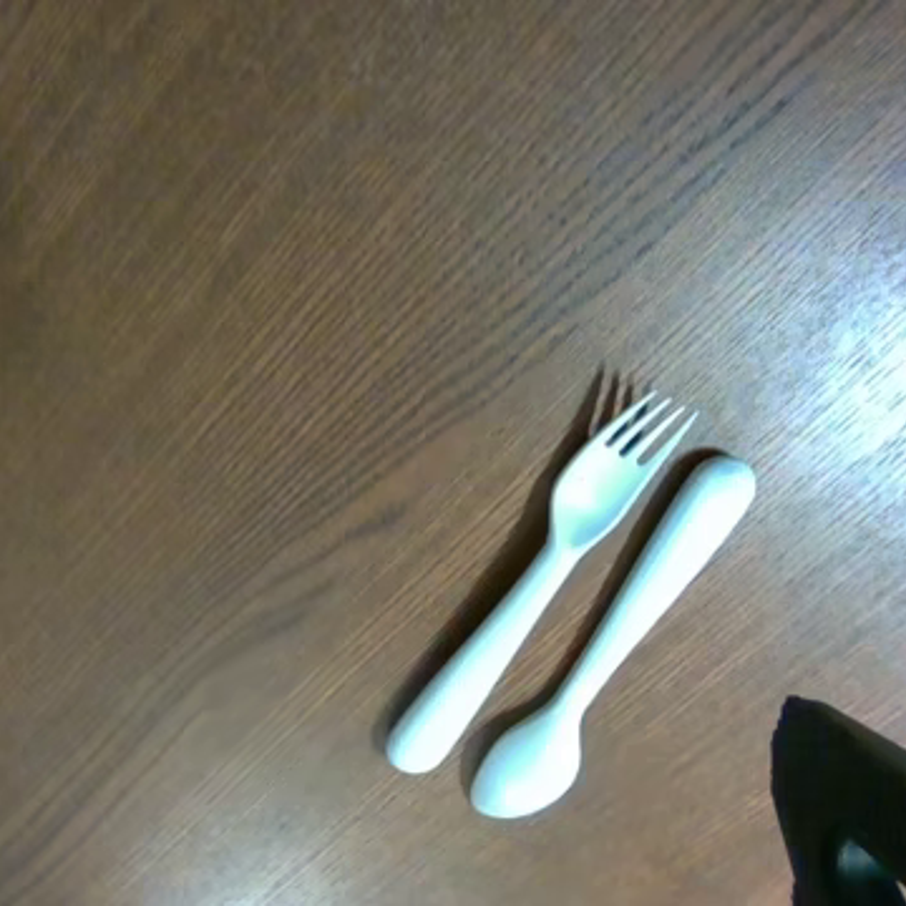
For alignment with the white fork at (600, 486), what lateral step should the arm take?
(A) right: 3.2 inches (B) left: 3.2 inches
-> A
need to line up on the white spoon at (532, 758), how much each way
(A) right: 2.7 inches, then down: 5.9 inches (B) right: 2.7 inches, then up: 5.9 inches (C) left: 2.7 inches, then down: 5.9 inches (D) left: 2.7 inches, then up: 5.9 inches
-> A
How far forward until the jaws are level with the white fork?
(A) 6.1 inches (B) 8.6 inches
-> A
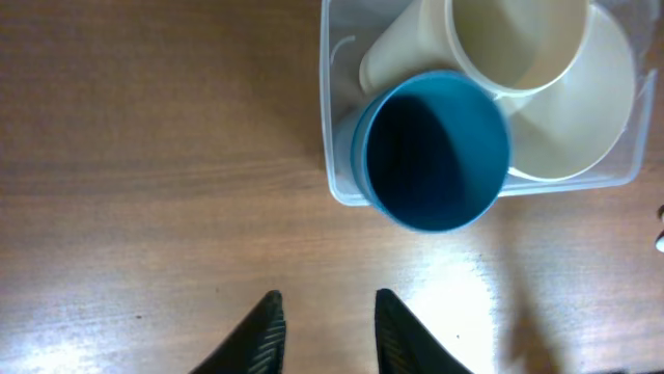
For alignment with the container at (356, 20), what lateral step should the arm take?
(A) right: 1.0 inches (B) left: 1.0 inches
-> A
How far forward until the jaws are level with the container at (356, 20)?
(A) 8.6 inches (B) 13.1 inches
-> B
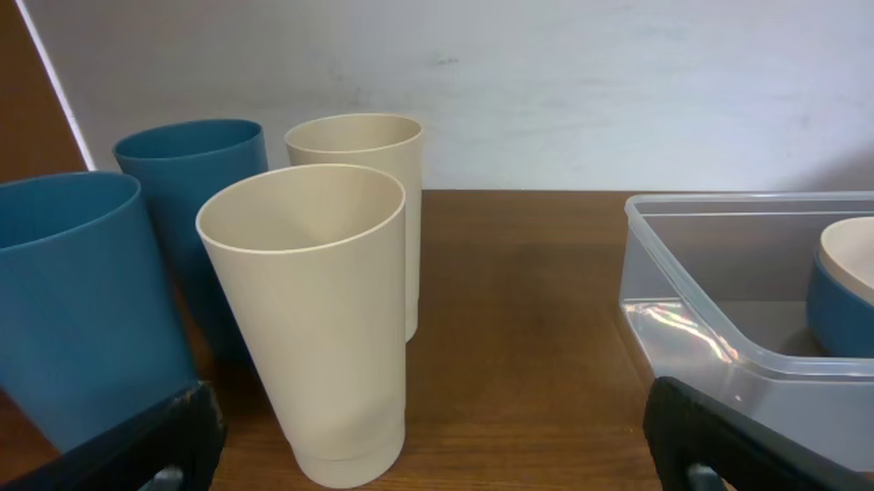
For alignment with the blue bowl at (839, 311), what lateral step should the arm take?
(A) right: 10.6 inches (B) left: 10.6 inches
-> A
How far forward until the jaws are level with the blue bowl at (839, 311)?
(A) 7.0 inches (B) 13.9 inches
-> A
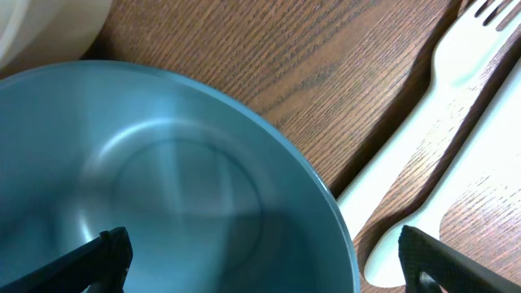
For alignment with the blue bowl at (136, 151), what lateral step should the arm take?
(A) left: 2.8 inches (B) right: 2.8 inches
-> A
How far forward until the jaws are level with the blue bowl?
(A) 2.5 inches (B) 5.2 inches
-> A
